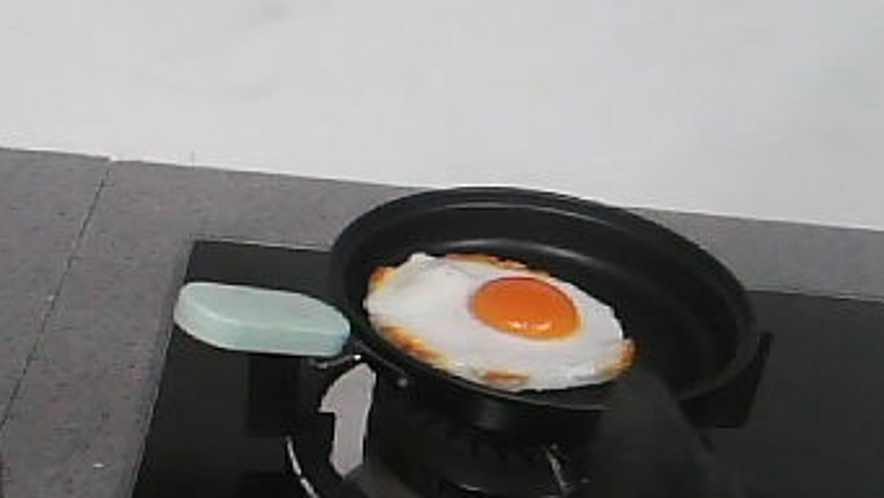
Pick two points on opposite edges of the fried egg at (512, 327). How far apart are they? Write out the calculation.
True span: about 10.7 cm
Edges: (370, 280), (626, 365)
Apparent span = sqrt((626 - 370)^2 + (365 - 280)^2) = 270 px
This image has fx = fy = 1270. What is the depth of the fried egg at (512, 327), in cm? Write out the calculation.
Depth = focal length * true span / apparent span = 1270 * 10.7 / 270 = 50.3 cm
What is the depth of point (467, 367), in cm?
47.0
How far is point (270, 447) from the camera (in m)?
0.529
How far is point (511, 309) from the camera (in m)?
0.498
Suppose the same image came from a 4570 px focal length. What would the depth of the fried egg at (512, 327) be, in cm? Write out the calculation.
Depth = focal length * true span / apparent span = 4570 * 10.7 / 270 = 181.1 cm
